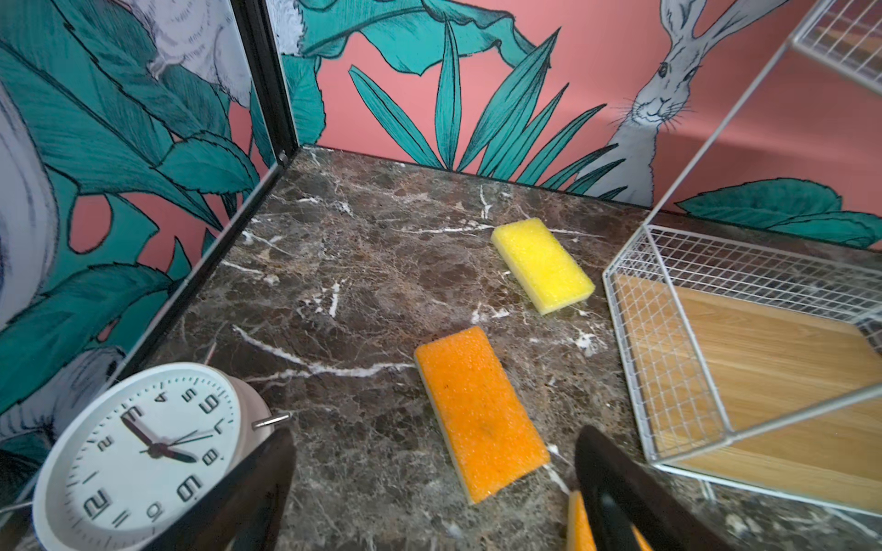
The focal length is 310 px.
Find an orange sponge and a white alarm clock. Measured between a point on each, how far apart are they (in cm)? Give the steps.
Orange sponge: at (491, 437), depth ≈ 24.0 cm
White alarm clock: at (154, 442), depth ≈ 19.3 cm
Offset in the image plane ≈ 22.0 cm
Depth offset = 24.0 − 19.3 = 4.7 cm
Distance = √(offset in the image plane² + depth offset²) = √(22.0² + 4.7²) = 22.5 cm
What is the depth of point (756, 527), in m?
0.242
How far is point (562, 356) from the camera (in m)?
0.313
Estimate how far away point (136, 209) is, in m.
0.292
